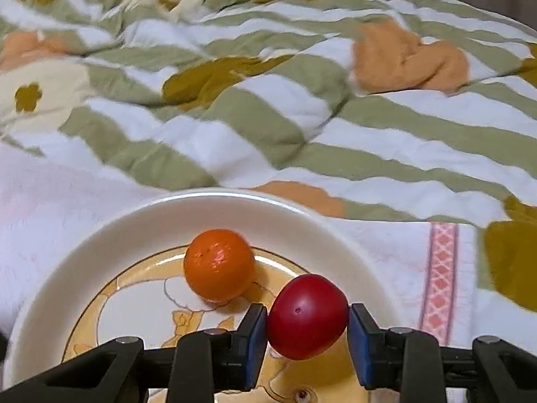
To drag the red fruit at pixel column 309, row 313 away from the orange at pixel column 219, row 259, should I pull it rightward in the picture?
Yes.
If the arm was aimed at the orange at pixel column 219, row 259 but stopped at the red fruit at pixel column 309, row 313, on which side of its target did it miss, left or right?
Right.
